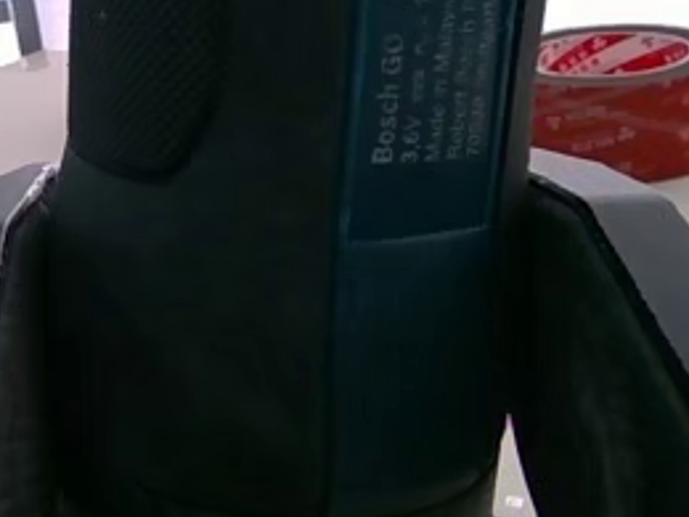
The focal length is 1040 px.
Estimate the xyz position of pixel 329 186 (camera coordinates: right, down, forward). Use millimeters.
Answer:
(-1, -5, 70)

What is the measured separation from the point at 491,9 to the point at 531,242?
2.0 centimetres

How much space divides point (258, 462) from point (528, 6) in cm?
3.8

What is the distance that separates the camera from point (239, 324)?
0.243 feet

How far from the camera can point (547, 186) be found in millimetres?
83

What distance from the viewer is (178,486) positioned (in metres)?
0.08

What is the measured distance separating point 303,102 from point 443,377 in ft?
0.08

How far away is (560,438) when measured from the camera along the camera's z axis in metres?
0.08

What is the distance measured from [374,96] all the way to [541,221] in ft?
0.06

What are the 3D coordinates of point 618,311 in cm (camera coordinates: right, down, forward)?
(1.7, 0.3, 7.2)

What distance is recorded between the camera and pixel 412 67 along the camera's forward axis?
7.0 cm

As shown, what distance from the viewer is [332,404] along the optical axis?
77 mm

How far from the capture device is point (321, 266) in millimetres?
72

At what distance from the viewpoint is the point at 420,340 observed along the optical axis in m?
0.08

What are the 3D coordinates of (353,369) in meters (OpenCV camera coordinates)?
(0.000, 0.008, 0.076)

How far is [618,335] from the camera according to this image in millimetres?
72

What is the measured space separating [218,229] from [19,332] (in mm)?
16
